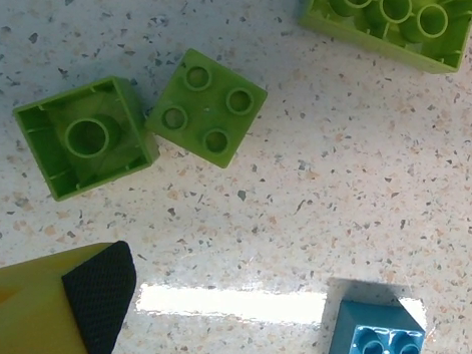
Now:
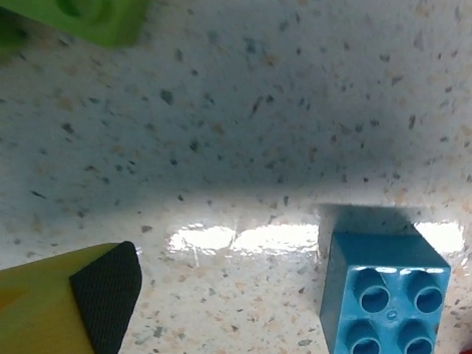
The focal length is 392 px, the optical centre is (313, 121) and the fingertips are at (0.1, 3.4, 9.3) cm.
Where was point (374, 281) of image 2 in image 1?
[373, 337]
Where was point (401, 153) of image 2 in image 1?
[393, 245]
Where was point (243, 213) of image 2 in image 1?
[281, 281]
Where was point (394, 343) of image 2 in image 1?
out of view
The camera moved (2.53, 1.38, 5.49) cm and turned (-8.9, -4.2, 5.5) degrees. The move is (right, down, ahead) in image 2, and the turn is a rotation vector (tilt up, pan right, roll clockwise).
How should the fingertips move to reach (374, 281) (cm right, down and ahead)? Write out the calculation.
Match in image 1: (373, 337)
Lens distortion: small
Corrected for the turn = (373, 337) rotated by (8.9, 4.2, -5.5) degrees = (414, 258)
Disparity in x = 414 - 374 = 40 px
Pixels from centre = 414 - 313 = 101 px
Depth = (focal length * move right - pixels from centre * move ahead) / disparity = (392 * 2.53 - 101 * 5.49) / 40 = (991.76 - 554.49) / 40 = 437.27 / 40 = 10.9 cm
Right of the camera = (x - centre x) * depth / focal length = (374 - 313) * 10.9 / 392 = 1.7 cm
Down from the camera = (y - centre y) * depth / focal length = (281 - 121) * 10.9 / 392 = 4.4 cm
Offset = (right, down, depth) - fingertips = (1.7, 4.4, 10.9) - (0.1, 3.4, 9.3) = (1.6, 1.0, 1.6) cm
If I closed now, would that point be between the fingertips? maybe
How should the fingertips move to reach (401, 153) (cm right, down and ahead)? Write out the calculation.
Match in image 1: (393, 245)
Lens distortion: small
Corrected for the turn = (393, 245) rotated by (8.9, 4.2, -5.5) degrees = (429, 173)
Disparity in x = 429 - 401 = 28 px
Pixels from centre = 429 - 313 = 116 px
Depth = (focal length * move right - pixels from centre * move ahead) / disparity = (392 * 2.53 - 116 * 5.49) / 28 = (991.76 - 636.84) / 28 = 354.92 / 28 = 12.7 cm
Right of the camera = (x - centre x) * depth / focal length = (401 - 313) * 12.7 / 392 = 2.9 cm
Down from the camera = (y - centre y) * depth / focal length = (153 - 121) * 12.7 / 392 = 1.0 cm
Offset = (right, down, depth) - fingertips = (2.9, 1.0, 12.7) - (0.1, 3.4, 9.3) = (2.8, -2.4, 3.4) cm
If I closed now, would that point be between the fingertips? no
